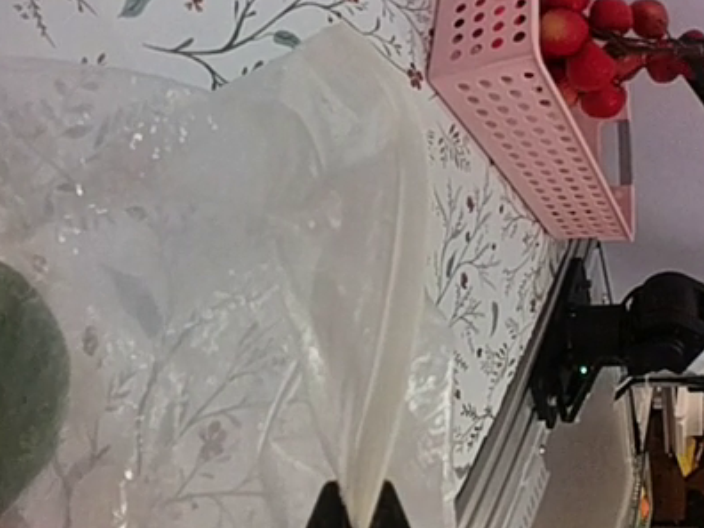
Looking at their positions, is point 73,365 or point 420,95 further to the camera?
point 420,95

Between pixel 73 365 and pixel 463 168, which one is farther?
pixel 463 168

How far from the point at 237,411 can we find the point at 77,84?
14.1 cm

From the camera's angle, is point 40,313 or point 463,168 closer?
point 40,313

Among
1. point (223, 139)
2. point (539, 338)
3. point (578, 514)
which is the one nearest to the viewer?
point (223, 139)

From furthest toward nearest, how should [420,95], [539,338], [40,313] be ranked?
1. [539,338]
2. [420,95]
3. [40,313]

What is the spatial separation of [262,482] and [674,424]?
132.2 centimetres

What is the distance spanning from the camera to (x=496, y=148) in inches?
17.45

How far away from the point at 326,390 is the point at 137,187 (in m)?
0.132

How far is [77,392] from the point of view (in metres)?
0.183

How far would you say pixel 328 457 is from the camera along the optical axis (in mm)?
283

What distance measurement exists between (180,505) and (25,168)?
0.135 metres

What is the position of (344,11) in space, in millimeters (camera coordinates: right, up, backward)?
(-5, 139, -315)

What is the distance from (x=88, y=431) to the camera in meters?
0.185

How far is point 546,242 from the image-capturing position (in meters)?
0.569

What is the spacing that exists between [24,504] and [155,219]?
0.363ft

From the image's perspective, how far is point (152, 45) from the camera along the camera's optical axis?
0.212 m

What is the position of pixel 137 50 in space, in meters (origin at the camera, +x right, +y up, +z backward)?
(-0.080, 0.078, -0.206)

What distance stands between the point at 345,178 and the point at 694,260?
625mm

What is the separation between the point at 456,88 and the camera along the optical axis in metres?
0.385

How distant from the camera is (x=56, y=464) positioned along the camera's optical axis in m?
0.174

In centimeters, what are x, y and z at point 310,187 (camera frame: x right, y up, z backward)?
(-2.0, 3.6, -28.5)

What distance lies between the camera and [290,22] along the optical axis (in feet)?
0.913
